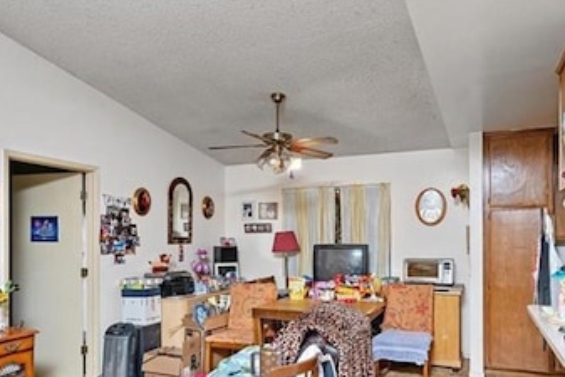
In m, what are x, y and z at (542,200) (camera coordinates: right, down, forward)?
(2.41, 0.12, 4.20)

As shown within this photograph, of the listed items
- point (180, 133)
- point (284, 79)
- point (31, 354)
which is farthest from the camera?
point (180, 133)

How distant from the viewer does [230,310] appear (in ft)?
14.9

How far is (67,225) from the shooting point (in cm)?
442

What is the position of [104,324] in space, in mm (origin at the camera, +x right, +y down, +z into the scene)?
(-1686, 1308, 4368)

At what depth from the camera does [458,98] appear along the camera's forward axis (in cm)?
325

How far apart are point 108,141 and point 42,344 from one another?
82.0 inches

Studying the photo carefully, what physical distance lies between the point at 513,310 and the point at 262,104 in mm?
3103

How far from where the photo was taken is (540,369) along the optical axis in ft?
13.3

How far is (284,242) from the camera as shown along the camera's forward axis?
571 centimetres

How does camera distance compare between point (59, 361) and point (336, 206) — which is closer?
point (59, 361)

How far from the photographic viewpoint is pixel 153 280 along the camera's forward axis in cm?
466

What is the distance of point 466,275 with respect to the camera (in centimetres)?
506

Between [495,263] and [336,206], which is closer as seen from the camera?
[495,263]

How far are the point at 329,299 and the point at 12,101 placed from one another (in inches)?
119

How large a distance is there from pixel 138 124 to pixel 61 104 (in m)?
0.92

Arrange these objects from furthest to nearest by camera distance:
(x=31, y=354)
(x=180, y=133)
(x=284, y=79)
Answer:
1. (x=180, y=133)
2. (x=284, y=79)
3. (x=31, y=354)

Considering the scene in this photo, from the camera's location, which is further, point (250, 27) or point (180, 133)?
point (180, 133)

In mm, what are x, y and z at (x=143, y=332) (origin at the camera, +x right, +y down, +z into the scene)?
(-1311, 1378, 4321)

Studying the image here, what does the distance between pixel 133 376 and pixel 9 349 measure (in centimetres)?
125

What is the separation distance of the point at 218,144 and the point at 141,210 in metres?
1.30

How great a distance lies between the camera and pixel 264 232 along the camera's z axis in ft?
20.3

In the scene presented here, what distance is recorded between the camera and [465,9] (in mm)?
1978
